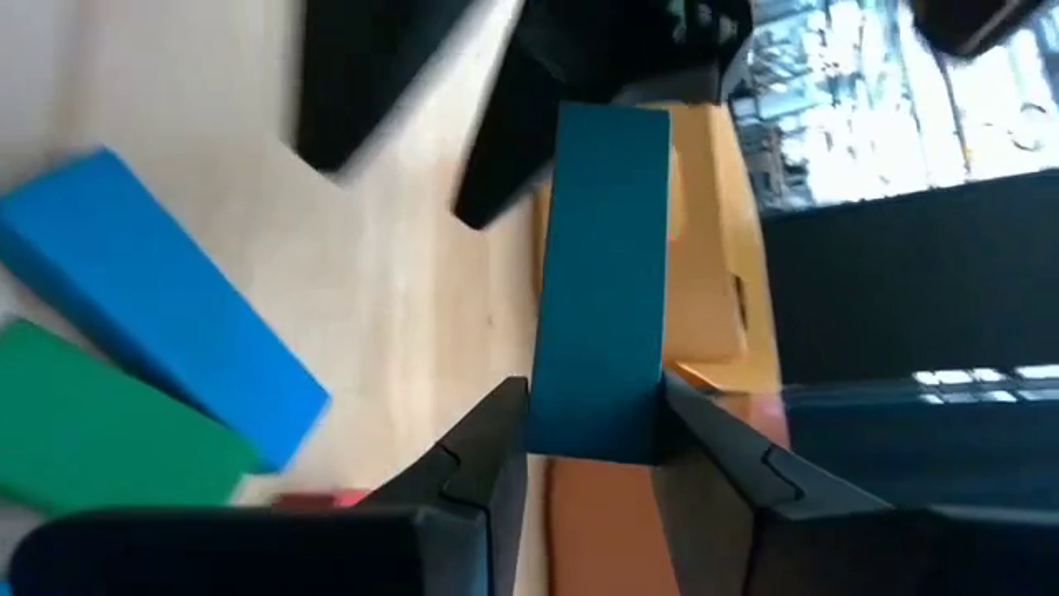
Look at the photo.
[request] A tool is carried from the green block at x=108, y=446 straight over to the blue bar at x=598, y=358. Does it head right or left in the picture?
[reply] right
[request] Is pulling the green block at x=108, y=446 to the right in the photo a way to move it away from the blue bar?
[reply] no
